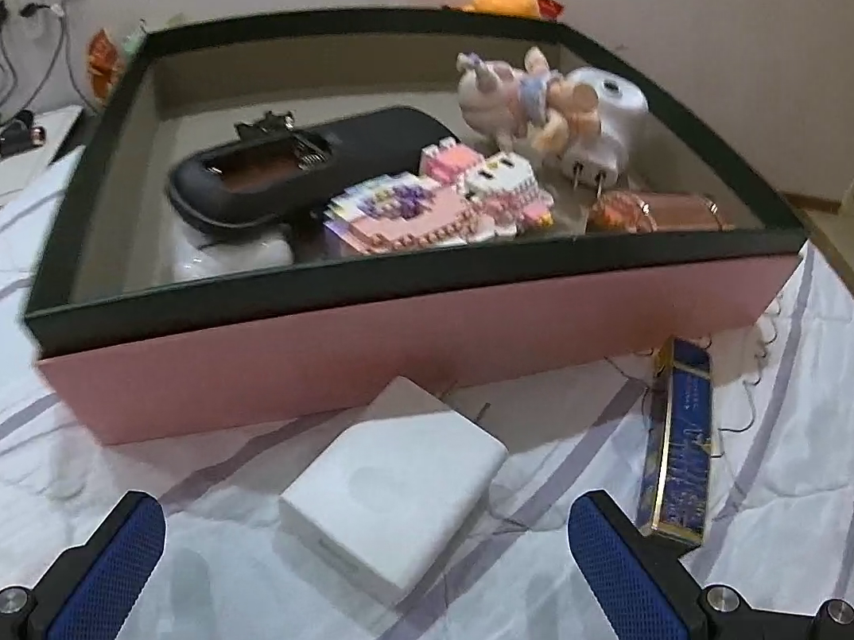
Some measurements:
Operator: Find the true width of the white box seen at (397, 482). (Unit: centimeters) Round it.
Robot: about 4 cm
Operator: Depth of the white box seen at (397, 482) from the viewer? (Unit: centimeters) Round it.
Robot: about 12 cm
